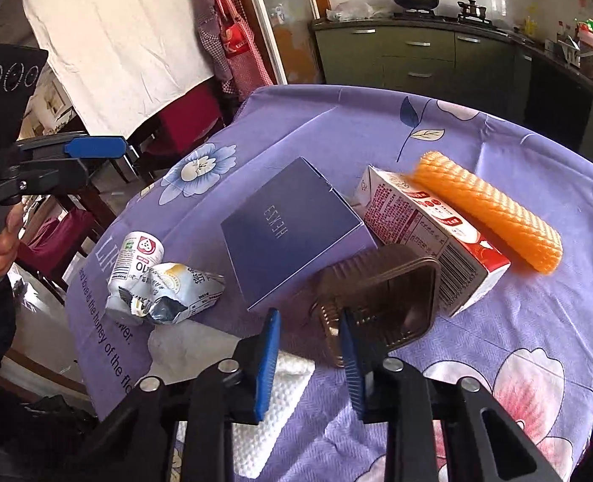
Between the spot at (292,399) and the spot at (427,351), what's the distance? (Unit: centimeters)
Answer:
Looks like 8.8 cm.
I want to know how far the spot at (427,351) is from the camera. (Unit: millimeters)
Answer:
Somewhere near 136 mm.
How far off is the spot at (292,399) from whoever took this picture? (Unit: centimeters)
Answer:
Close to 13.3 cm.
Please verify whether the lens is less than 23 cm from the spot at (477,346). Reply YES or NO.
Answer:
YES
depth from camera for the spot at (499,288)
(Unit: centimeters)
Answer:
About 14.4 cm.
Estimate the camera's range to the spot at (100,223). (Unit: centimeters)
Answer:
Roughly 120.8 cm.
